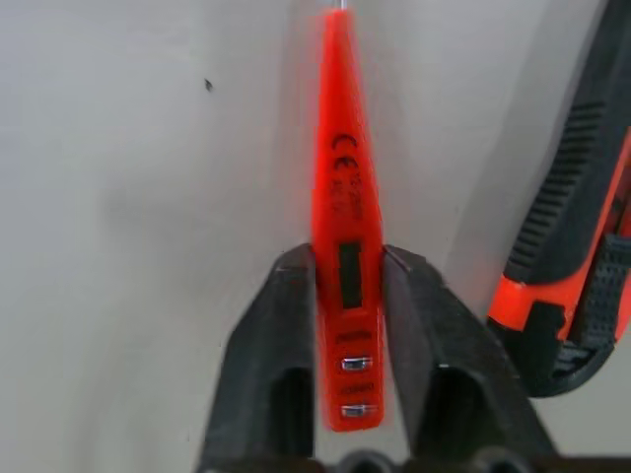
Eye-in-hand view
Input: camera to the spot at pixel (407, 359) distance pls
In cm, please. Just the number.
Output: 7.2
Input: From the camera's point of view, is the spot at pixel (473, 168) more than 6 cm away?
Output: Yes
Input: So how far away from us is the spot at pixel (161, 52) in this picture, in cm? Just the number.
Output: 8.6
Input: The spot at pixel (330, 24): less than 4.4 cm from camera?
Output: No
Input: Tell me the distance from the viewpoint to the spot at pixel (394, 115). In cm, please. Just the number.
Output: 9.5
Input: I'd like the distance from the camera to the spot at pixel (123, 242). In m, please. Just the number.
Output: 0.097
